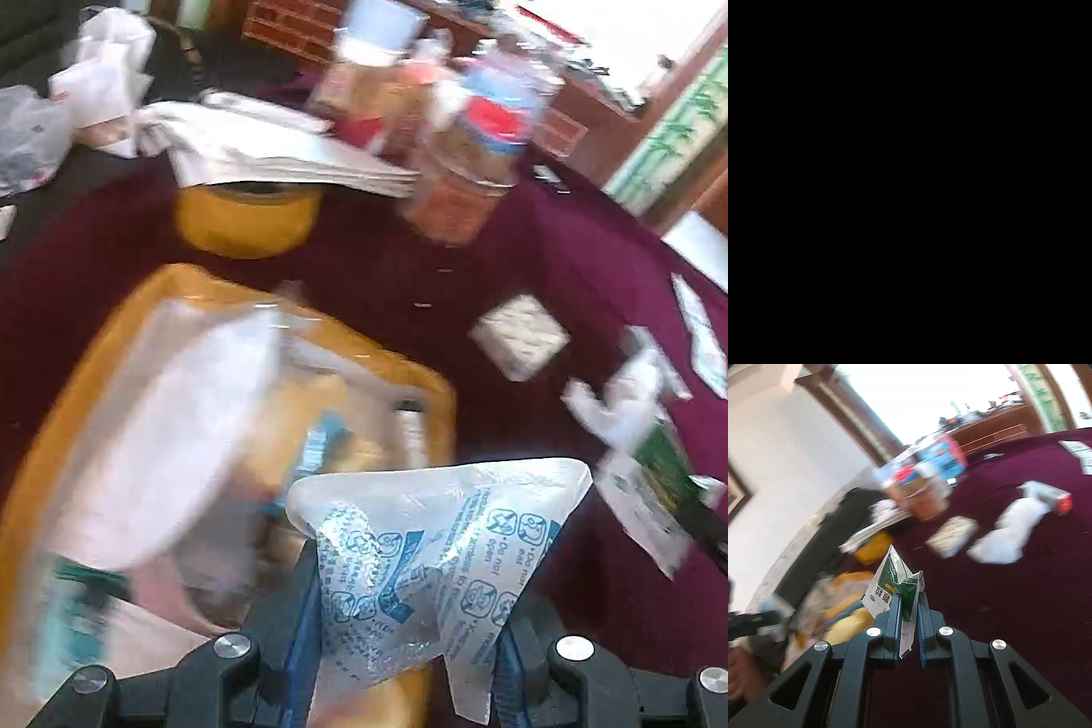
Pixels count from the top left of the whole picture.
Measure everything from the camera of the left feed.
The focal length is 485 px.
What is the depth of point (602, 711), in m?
0.060
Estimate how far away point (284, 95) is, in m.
0.446
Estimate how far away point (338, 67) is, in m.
0.371
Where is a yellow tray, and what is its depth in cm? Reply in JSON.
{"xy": [37, 483], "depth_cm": 16.5}
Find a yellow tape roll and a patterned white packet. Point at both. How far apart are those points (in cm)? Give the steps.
Yellow tape roll: at (247, 219), depth ≈ 30.2 cm
Patterned white packet: at (518, 333), depth ≈ 37.6 cm
Offset across the image ≈ 21.3 cm
Depth offset = 37.6 − 30.2 = 7.4 cm
Distance = √(offset across the image² + depth offset²) = √(21.3² + 7.4²) = 22.5 cm
